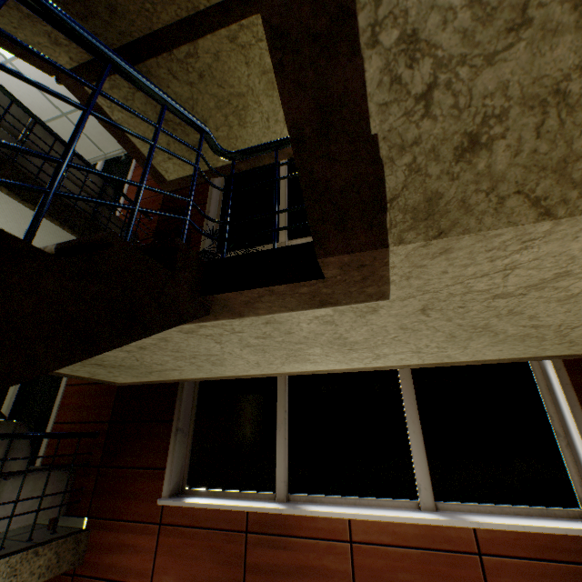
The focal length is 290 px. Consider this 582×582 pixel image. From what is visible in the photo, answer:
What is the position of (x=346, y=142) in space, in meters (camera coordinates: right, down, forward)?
(0.16, -0.44, 0.86)

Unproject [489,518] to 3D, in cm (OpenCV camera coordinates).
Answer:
(161, 184, 235)

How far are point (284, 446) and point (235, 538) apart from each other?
913mm

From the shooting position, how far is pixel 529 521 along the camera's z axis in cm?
228

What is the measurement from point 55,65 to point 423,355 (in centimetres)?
272

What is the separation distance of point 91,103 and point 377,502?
138 inches

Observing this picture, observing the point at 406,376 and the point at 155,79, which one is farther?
the point at 155,79

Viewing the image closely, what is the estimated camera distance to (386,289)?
1304mm

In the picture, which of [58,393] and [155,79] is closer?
[155,79]

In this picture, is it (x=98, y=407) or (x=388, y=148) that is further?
(x=98, y=407)

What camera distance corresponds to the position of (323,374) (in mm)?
3396

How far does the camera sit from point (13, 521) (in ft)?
9.51

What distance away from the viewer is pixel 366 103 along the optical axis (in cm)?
80

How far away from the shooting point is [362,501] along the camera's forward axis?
278 cm

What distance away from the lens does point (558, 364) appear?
2613 millimetres

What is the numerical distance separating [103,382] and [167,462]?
132 centimetres

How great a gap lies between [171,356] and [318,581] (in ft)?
7.60

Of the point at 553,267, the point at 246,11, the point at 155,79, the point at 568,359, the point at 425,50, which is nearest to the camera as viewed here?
the point at 425,50

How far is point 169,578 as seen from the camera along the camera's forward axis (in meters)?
2.85

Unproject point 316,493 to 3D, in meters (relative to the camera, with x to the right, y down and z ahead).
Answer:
(0.25, 2.04, 2.93)

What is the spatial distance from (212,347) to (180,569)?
2448 millimetres

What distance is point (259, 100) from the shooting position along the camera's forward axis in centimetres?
398

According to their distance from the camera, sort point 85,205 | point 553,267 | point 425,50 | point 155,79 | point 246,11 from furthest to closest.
point 85,205, point 155,79, point 246,11, point 553,267, point 425,50
